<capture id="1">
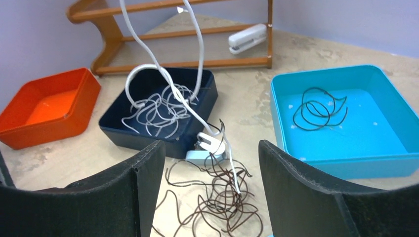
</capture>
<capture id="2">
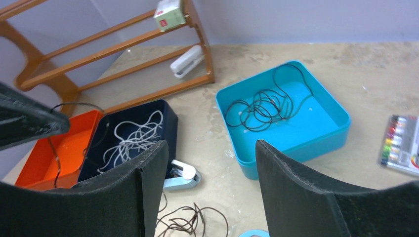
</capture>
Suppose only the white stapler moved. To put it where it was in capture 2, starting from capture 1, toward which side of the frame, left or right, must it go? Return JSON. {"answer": "left"}
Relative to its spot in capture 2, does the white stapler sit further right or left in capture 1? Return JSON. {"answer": "right"}
